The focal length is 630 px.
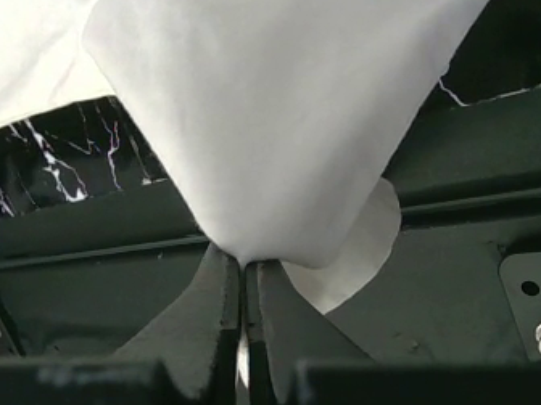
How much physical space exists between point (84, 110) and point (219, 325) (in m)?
0.276

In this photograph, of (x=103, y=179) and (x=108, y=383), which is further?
(x=103, y=179)

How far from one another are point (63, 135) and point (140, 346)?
303 millimetres

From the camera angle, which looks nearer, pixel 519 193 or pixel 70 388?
pixel 70 388

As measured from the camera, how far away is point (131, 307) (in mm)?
401

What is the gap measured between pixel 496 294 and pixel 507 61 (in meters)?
0.092

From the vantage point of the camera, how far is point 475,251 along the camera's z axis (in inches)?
9.70

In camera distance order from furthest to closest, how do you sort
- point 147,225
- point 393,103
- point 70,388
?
point 147,225 > point 393,103 > point 70,388

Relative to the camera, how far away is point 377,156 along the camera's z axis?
0.165 m

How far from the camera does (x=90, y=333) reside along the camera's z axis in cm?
44.4

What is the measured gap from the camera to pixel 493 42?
0.208 m

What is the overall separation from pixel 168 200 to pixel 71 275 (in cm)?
13.2

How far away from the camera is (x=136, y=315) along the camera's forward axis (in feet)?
1.318

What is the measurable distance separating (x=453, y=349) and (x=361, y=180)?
0.141 metres

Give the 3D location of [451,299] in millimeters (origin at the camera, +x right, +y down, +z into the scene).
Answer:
(74, 40, 262)

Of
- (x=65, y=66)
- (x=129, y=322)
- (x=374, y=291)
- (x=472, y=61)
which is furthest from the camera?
(x=129, y=322)

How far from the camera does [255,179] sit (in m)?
0.148

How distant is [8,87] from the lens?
1.219 ft

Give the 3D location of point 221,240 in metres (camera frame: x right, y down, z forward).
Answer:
(-0.011, 0.008, 0.139)

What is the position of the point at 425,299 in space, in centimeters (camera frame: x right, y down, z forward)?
(6.5, 4.1, 26.9)

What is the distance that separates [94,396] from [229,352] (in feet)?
0.179

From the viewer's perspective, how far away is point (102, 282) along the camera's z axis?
40.9 cm

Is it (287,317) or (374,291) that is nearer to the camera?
(287,317)
